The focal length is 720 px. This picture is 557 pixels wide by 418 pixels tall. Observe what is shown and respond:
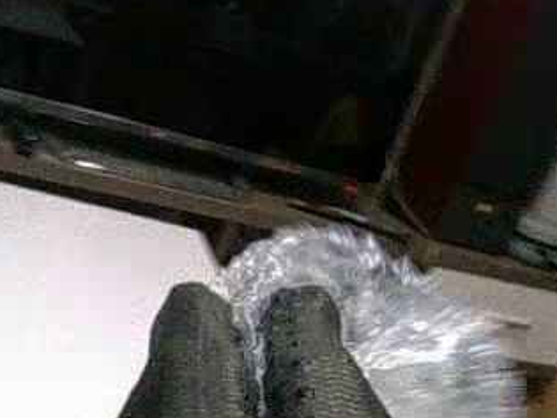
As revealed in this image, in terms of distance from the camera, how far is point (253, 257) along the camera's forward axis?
4.73 inches

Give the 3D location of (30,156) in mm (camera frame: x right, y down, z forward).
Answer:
(-448, -95, 1259)

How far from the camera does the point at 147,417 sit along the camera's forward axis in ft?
0.216

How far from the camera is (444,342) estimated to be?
12.6 cm

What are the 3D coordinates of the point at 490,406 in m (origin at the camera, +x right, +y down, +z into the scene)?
(0.036, 0.034, 0.125)

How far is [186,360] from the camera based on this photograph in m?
0.073

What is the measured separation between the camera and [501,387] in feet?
0.421

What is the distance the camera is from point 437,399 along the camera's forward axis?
121mm

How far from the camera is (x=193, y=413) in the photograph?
2.53 inches

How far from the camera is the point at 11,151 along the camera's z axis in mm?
1254

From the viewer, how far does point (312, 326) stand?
0.278 feet
